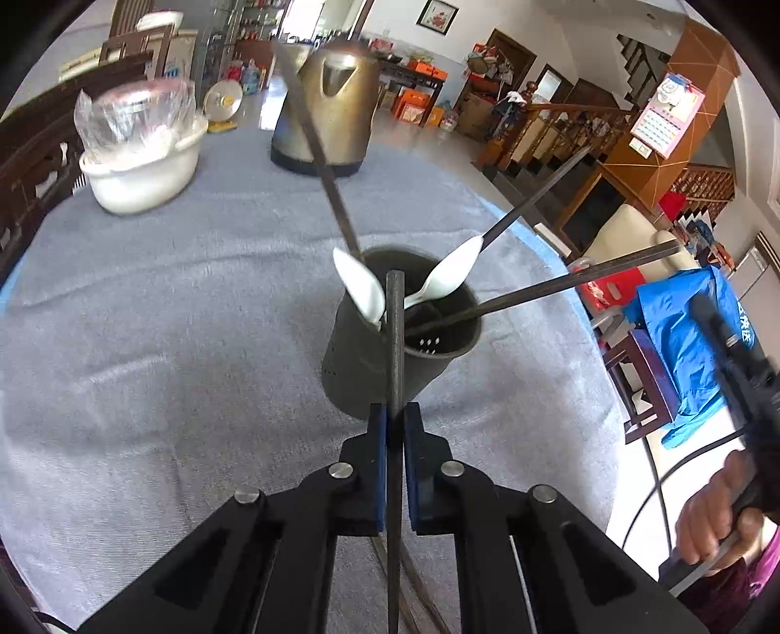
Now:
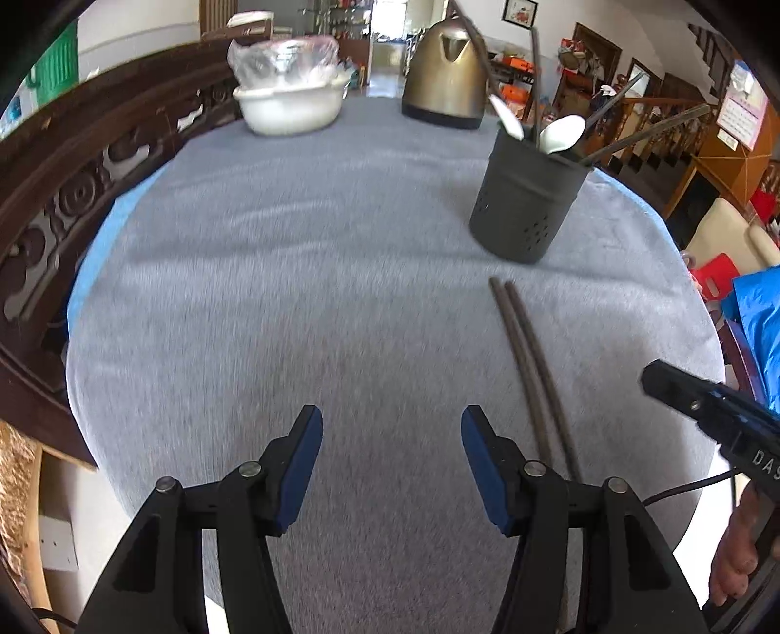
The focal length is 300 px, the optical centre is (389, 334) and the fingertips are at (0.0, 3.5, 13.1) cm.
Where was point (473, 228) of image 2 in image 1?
[325, 384]
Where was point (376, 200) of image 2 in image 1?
[216, 345]
